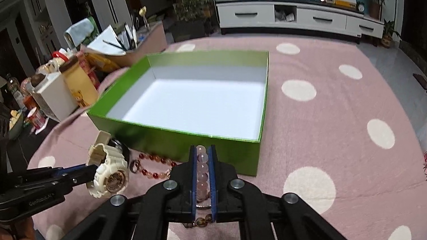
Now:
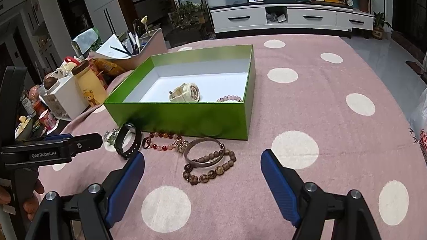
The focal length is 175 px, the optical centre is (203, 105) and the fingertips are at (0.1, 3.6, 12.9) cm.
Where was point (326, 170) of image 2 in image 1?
[341, 217]
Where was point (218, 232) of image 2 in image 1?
out of view
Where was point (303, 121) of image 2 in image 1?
[321, 153]
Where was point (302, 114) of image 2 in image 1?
[321, 145]
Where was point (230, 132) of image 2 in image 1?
[236, 163]
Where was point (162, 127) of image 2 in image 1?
[154, 148]
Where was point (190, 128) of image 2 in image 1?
[187, 154]
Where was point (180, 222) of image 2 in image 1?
out of view
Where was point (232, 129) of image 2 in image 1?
[239, 160]
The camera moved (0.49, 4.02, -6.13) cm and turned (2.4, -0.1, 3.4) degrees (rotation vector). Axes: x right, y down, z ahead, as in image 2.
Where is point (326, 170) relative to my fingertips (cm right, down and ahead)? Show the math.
In image 1: (341, 217)
Lens distortion: too large to triangulate
Estimated depth ≈ 18.0 cm
Right of the camera ≈ 16.4 cm
Down from the camera ≈ 8.6 cm
From the fingertips = (right, down, depth) − fingertips = (16.4, 8.6, 18.0) − (0.1, 3.6, 12.9) = (16.3, 5.0, 5.1) cm
Between the fingers? no
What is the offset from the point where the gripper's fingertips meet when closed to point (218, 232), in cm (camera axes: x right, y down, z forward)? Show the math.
In image 1: out of view, so can't triangulate
Estimated depth ≈ 16.2 cm
Right of the camera ≈ 1.7 cm
Down from the camera ≈ 14.5 cm
From the fingertips = (right, down, depth) − fingertips = (1.7, 14.5, 16.2) − (0.1, 3.6, 12.9) = (1.6, 10.9, 3.3) cm
Between the fingers? no
